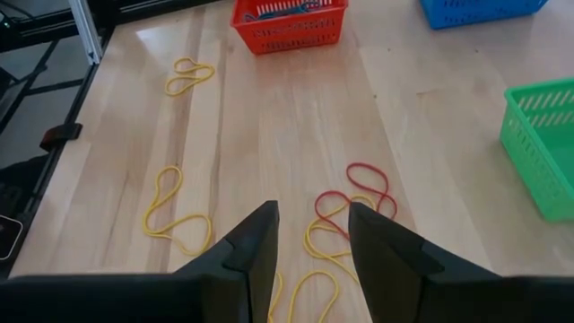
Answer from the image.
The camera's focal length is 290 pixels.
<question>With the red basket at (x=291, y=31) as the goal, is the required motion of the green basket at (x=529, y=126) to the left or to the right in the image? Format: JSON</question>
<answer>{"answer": "left"}</answer>
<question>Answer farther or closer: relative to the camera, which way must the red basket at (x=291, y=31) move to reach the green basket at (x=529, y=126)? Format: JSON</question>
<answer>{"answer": "closer"}</answer>
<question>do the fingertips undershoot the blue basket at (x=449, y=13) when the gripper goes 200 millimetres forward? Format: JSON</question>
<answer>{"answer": true}</answer>
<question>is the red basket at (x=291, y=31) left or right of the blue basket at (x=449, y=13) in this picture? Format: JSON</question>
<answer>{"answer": "left"}</answer>
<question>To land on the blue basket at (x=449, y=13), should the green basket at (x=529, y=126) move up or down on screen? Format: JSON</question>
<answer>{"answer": "up"}</answer>
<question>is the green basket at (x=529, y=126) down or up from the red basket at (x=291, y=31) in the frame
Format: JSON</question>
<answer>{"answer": "down"}</answer>
